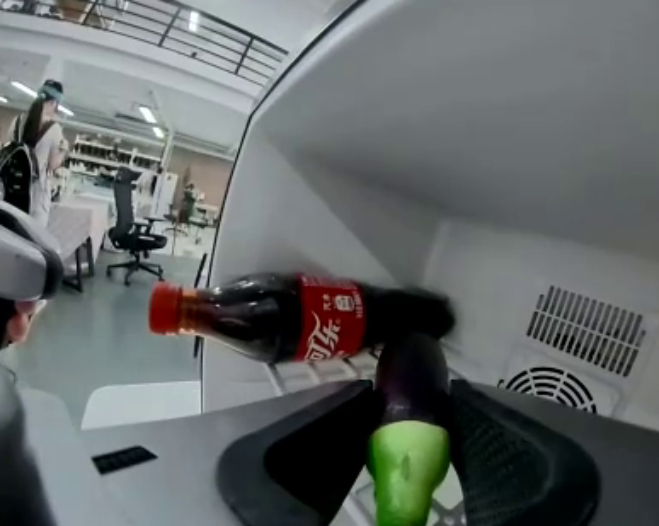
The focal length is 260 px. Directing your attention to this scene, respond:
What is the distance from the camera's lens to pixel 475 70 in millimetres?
43

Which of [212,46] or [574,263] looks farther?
[212,46]

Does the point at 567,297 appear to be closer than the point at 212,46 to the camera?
Yes

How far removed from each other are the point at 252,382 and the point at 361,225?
0.546 feet

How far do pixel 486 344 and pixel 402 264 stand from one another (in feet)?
0.37

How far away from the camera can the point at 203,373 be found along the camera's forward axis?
20.5cm

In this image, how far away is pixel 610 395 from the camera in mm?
98

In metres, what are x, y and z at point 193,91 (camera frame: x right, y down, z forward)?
(-2.090, -2.360, 3.290)

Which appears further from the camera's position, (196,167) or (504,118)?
(196,167)

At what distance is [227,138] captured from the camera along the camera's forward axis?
15.089ft

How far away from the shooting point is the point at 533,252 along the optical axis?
0.17 metres

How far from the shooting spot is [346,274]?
0.756 ft

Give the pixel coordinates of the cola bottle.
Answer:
(292, 319)

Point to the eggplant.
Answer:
(412,360)

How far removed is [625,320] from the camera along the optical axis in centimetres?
9.8

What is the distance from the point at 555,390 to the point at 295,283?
0.20 m

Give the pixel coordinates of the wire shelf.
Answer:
(453, 497)

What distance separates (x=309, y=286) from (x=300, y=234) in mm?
52

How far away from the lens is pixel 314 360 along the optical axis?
169 millimetres

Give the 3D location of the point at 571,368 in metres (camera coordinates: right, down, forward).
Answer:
(0.171, 0.084, 0.127)
